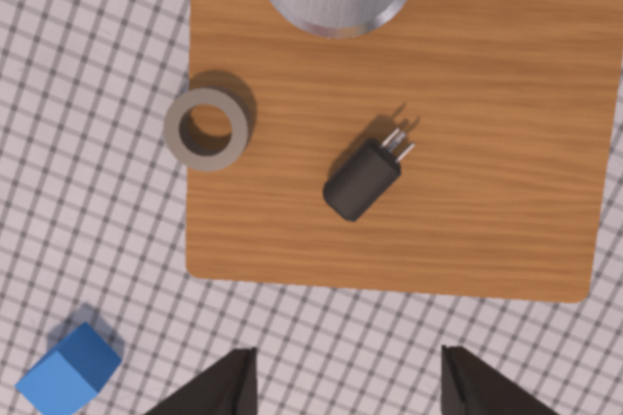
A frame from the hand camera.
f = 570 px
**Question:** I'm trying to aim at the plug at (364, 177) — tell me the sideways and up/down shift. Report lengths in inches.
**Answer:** 0.4 inches to the right, 0.3 inches up

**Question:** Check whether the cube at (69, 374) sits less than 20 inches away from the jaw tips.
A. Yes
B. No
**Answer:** A

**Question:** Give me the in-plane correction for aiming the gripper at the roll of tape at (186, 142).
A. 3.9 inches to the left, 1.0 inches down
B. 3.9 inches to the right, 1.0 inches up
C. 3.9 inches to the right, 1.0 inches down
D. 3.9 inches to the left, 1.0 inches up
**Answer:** D

